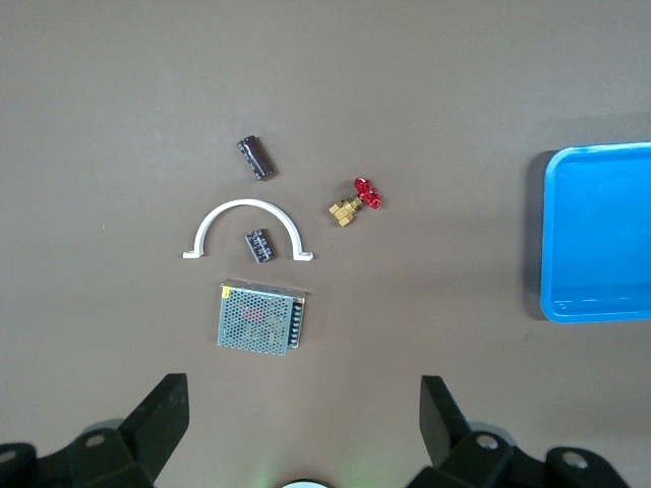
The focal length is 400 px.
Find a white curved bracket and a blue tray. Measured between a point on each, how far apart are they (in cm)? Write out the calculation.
White curved bracket: at (297, 248), depth ≈ 60.4 cm
Blue tray: at (595, 280), depth ≈ 61.2 cm
Offset across the image ≈ 46.8 cm
Depth offset = 61.2 − 60.4 = 0.8 cm
Straight-line distance = √(offset across the image² + depth offset²) = √(46.8² + 0.8²) = 46.8 cm
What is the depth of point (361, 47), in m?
0.565
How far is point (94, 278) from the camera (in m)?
0.645
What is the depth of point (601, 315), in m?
0.594
